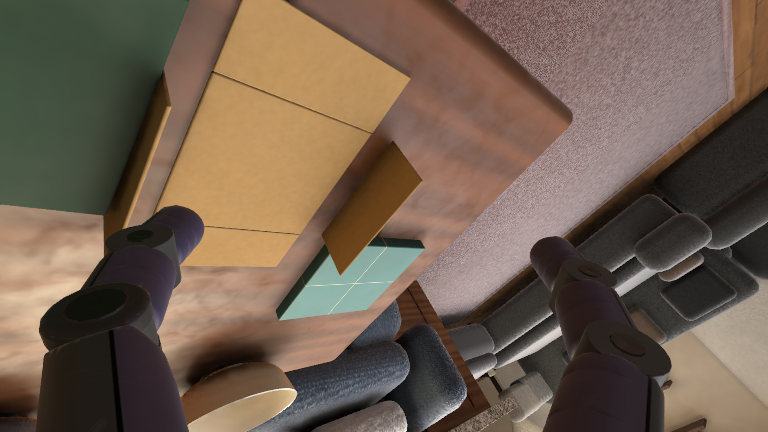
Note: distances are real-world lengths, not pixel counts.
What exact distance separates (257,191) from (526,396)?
4.204 metres

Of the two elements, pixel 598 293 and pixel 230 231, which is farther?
pixel 230 231

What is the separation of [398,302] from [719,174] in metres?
2.878

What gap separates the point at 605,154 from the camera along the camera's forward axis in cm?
229.0

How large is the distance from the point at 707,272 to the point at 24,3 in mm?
4471

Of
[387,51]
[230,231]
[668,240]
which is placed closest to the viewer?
[387,51]

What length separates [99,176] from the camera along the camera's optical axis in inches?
7.03

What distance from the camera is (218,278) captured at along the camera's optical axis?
32.9 cm

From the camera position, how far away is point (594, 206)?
3012mm

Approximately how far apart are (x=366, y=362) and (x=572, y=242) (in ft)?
10.363

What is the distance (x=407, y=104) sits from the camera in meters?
0.272

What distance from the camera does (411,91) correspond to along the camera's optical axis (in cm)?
26.5

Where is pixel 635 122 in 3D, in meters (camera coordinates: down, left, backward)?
(-0.564, -1.517, -2.132)

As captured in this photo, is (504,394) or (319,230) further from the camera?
(504,394)

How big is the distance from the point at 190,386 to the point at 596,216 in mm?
3693

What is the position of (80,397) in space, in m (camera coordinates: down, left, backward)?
(0.030, 0.049, -0.058)

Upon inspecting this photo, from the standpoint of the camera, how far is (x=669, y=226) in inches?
100.56

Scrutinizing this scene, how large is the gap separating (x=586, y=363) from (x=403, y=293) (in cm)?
218.2

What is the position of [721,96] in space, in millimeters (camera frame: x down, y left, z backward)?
(-823, -2324, -2434)

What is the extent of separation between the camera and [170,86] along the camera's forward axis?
0.188 metres

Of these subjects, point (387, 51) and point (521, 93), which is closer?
point (387, 51)

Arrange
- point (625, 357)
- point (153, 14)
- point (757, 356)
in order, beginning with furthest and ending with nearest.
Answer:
1. point (757, 356)
2. point (153, 14)
3. point (625, 357)

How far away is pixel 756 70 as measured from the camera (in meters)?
2.440
